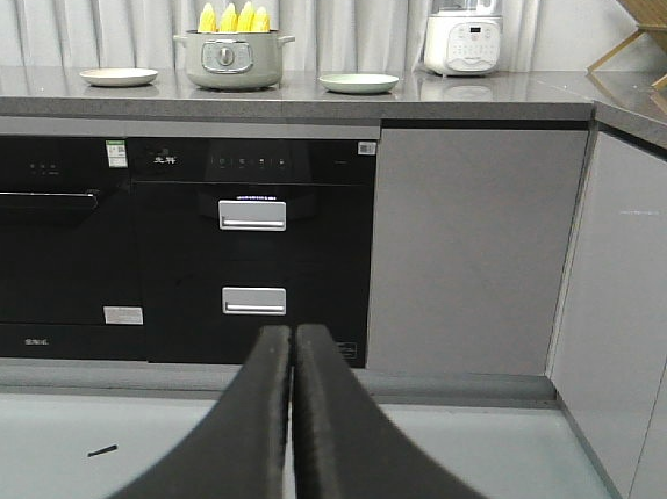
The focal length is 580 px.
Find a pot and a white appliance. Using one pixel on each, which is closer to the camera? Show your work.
Pot: at (223, 59), depth: about 134.6 cm
White appliance: at (464, 24), depth: about 161.4 cm
Compare the depths: 134.6 < 161.4
Closer: pot
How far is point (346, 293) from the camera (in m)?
1.436
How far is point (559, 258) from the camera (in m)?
1.399
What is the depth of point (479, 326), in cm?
145.8
